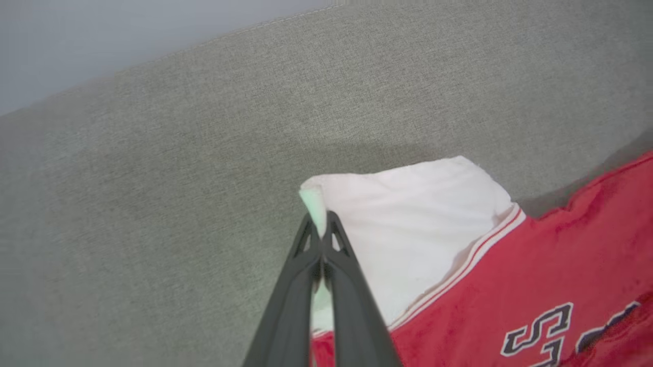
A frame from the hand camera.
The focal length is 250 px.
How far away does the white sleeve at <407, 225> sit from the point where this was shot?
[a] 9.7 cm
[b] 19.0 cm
b
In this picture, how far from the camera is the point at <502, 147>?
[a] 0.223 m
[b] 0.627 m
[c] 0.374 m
a
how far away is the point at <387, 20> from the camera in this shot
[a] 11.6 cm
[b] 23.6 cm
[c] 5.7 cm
b
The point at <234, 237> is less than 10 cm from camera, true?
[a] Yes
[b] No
b
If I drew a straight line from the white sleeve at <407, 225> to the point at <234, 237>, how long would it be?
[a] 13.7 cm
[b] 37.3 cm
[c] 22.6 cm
a
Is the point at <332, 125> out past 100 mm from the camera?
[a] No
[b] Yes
b
